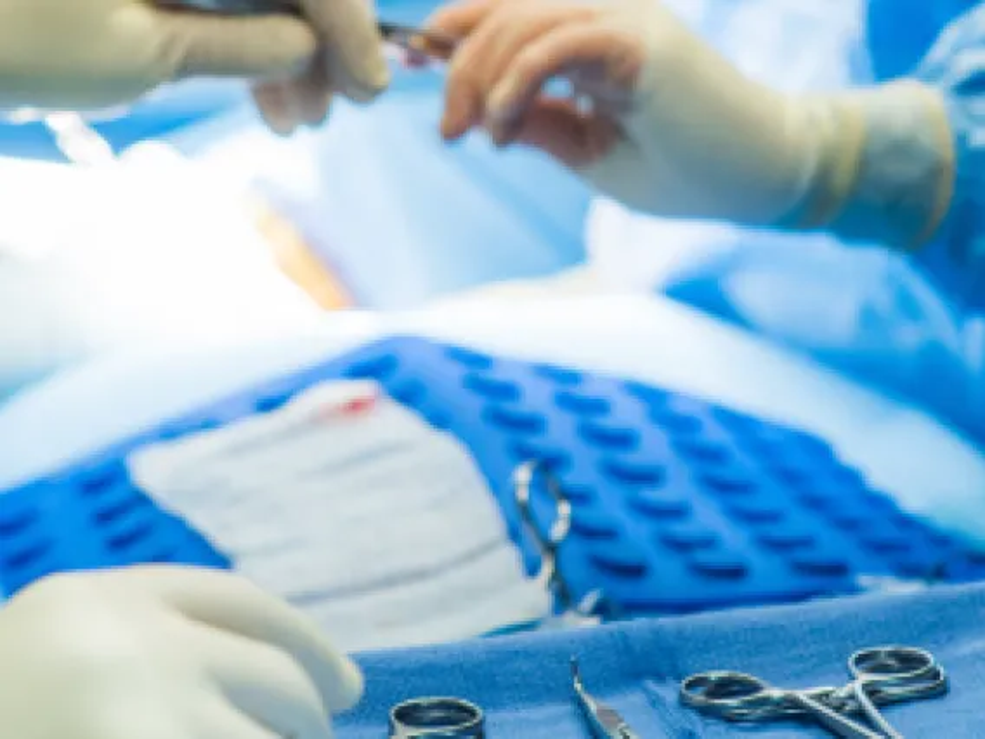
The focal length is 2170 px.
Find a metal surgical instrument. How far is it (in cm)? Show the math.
Location: (554, 543)
Edges: (524, 462), (581, 625)
Span in pixels = sqrt((581 - 524)^2 + (625 - 462)^2) = 173 px
Actual span: about 7.0 cm
Depth = focal length * actual span / span in pixels = 2170 * 7.0 / 173 = 87.8 cm
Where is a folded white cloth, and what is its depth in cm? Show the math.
Location: (352, 517)
Edges: (144, 448), (547, 601)
Span in pixels = sqrt((547 - 144)^2 + (601 - 448)^2) = 431 px
Actual span: about 17.9 cm
Depth = focal length * actual span / span in pixels = 2170 * 17.9 / 431 = 90.1 cm
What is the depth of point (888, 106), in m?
0.985
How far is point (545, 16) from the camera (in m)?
0.930
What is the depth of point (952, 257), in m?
1.004
